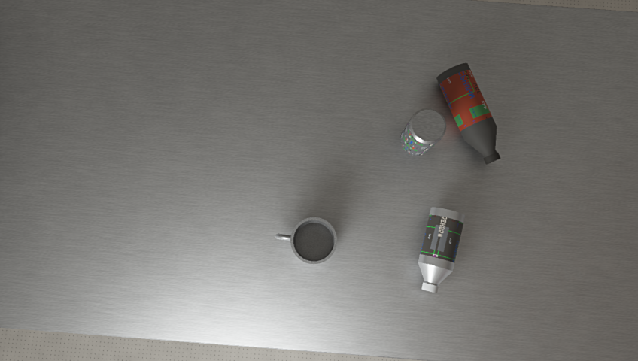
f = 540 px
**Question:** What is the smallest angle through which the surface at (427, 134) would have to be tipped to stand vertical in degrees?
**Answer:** 90

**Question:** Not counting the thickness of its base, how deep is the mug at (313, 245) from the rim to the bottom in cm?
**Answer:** 8

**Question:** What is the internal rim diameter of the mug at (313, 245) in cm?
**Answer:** 7

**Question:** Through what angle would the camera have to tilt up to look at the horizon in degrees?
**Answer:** 82

